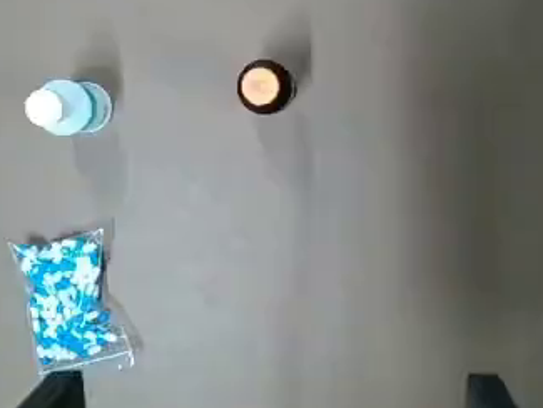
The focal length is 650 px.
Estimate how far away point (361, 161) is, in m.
0.599
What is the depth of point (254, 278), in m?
0.611
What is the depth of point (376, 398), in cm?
62.0
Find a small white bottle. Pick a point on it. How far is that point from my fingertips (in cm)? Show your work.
Where the fingertips would meet: at (279, 383), depth ≈ 15.6 cm
Small white bottle: at (64, 106), depth ≈ 51.2 cm
Forward = object depth - fingertip depth = 51.2 - 15.6 = 35.6 cm
Right of the fingertips ≈ -18.9 cm
Down from the fingertips ≈ -10.4 cm
Total distance = sqrt(forward^2 + right^2 + down^2) = sqrt(35.6^2 + (-18.9)^2 + (-10.4)^2) = 41.6 cm
